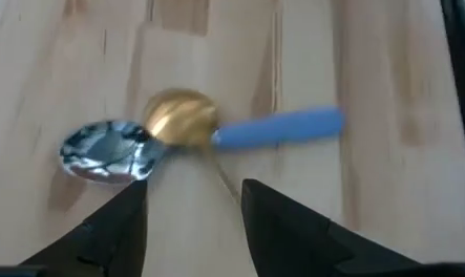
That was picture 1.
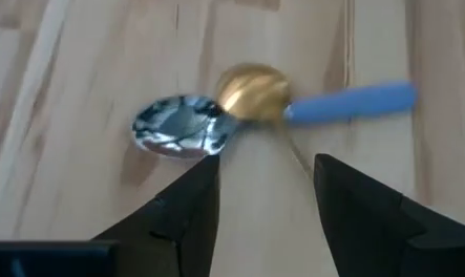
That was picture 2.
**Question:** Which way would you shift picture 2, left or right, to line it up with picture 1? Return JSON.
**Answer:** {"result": "left"}

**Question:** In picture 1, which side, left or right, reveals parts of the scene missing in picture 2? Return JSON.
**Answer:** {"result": "right"}

